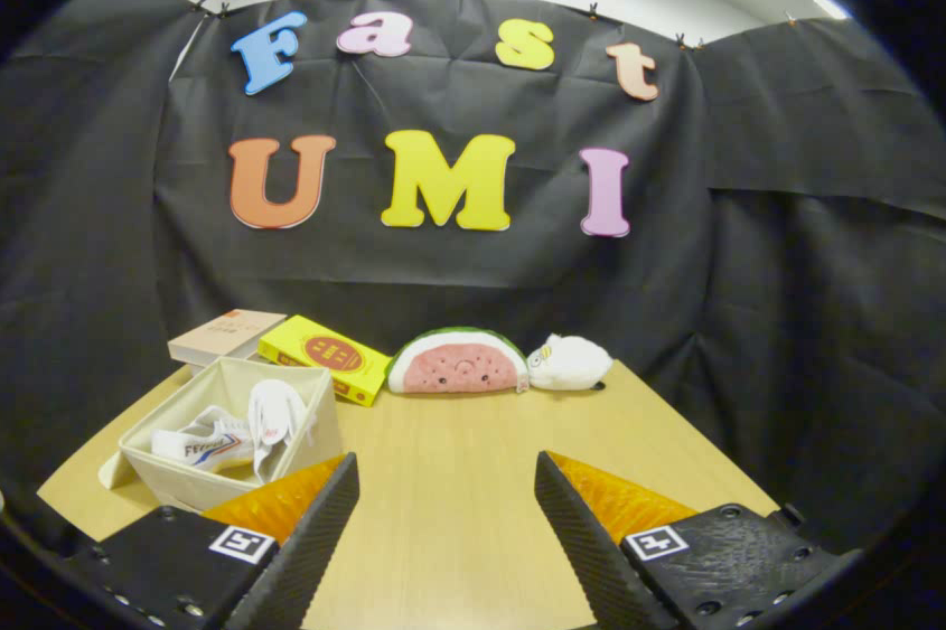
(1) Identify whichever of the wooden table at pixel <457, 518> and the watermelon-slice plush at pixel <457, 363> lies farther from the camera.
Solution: It would be the watermelon-slice plush.
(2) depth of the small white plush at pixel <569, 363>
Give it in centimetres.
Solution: I'd say 74 cm.
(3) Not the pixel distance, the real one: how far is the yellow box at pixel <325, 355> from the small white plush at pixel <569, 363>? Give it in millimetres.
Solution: About 515 mm.
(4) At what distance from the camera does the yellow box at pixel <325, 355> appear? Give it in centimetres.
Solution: Its depth is about 70 cm.
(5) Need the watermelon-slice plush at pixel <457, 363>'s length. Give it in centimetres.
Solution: 27 cm or so.
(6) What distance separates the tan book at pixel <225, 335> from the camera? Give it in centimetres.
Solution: It's 66 cm away.
